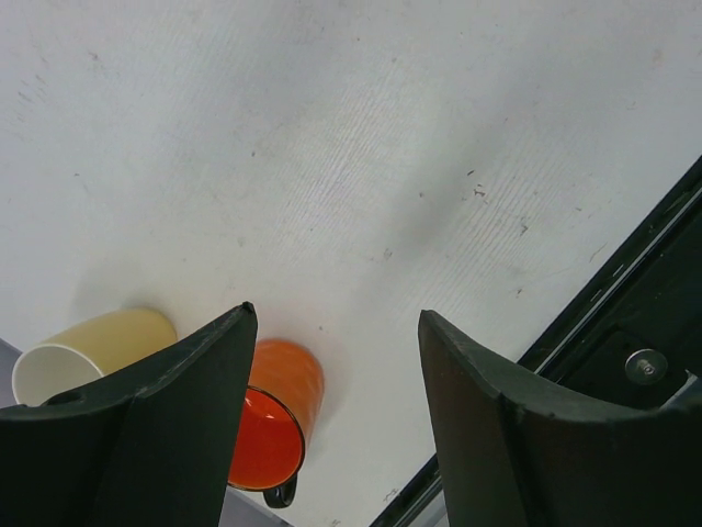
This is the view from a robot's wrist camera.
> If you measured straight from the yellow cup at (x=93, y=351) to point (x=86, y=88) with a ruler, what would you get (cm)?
20.9 cm
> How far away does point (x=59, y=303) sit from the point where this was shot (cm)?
39.8 cm
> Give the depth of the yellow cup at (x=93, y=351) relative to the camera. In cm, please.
29.6 cm
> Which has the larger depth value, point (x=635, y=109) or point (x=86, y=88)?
Point (x=86, y=88)
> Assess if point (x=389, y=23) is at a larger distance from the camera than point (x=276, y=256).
Nope
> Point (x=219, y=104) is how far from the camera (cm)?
32.9 cm
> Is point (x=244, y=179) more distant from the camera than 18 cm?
Yep
